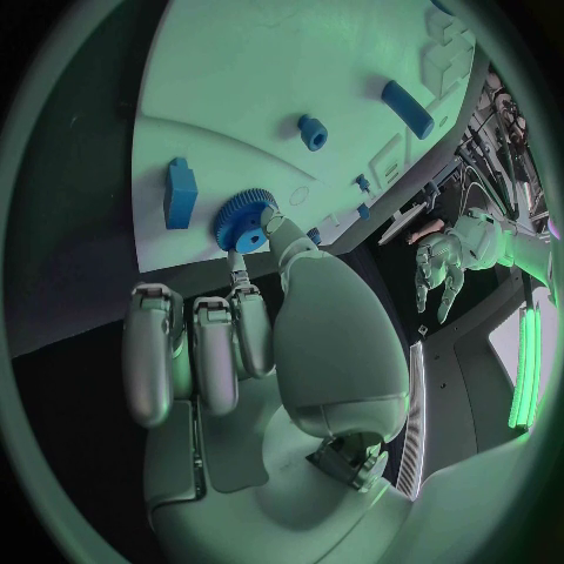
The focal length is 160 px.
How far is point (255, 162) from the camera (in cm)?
9.4
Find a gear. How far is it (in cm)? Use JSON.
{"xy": [243, 222], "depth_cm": 11.7}
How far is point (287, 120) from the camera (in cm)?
6.6
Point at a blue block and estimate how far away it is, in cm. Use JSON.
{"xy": [179, 194], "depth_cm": 5.8}
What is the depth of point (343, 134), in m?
0.092
